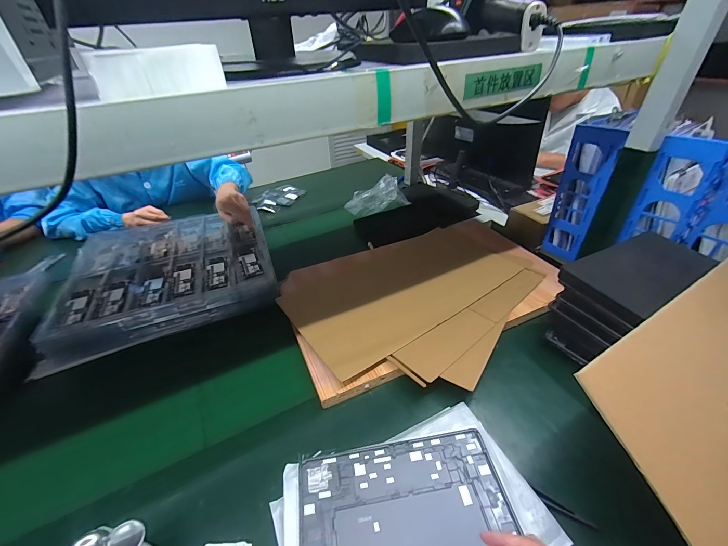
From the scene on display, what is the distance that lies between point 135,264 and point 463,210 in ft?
3.122

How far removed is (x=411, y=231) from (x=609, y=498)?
908 millimetres

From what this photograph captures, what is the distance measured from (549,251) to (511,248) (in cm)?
13.9

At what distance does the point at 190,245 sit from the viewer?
83.5cm

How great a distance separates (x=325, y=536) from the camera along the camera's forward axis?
14.90 inches

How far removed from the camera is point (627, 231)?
0.684 metres

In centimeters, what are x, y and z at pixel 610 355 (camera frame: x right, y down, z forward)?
(29.0, 9.7, 38.1)

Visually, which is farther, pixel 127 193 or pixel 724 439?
pixel 127 193

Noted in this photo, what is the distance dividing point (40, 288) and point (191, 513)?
741 millimetres

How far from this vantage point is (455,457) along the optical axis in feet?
1.446

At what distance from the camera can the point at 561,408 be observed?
50.7 centimetres

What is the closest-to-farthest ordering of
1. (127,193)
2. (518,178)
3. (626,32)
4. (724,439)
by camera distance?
1. (724,439)
2. (626,32)
3. (518,178)
4. (127,193)

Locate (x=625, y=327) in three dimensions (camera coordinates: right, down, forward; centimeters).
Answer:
(37.4, 7.8, 46.2)

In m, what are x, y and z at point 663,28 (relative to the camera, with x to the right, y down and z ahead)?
(0.444, -0.362, 0.479)

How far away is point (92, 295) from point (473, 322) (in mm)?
788

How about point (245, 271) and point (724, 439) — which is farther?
point (245, 271)

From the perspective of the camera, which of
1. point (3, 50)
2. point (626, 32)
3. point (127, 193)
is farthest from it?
point (127, 193)

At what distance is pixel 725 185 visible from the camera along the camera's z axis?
55.5 cm

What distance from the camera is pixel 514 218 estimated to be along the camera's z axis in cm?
94.6

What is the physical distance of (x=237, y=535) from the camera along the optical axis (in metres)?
0.399

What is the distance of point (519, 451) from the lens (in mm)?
473

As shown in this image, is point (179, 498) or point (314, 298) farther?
point (314, 298)

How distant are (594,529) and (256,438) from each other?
0.460 metres
